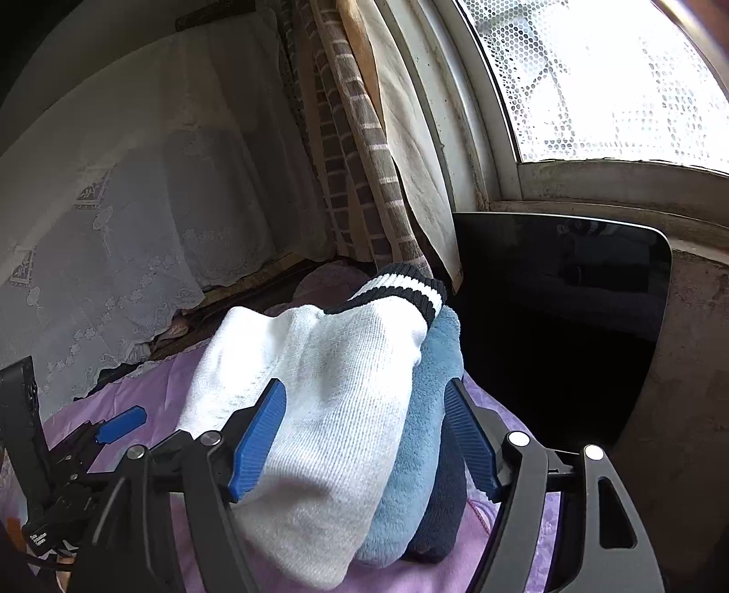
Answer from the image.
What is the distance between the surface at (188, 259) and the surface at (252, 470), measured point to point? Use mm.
About 765 millimetres.
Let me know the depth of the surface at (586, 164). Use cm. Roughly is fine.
About 31 centimetres.
